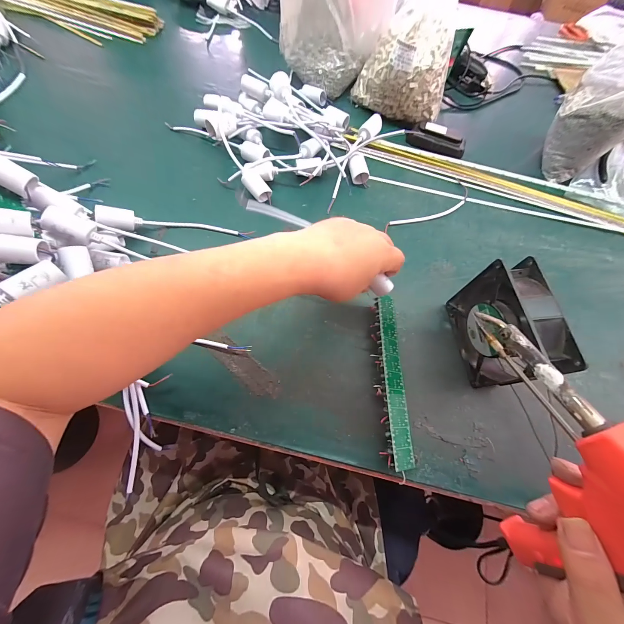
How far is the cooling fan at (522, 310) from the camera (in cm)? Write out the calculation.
Edge pixels: (482, 271), (519, 382)
Real size ≈ 13.5 cm
Apparent size = √((519 - 482)² + (382 - 271)²) = 117 px
Focal length ≈ 270 px
Depth = focal length × real size / apparent size = 270 × 13.5 / 117 = 31.2 cm
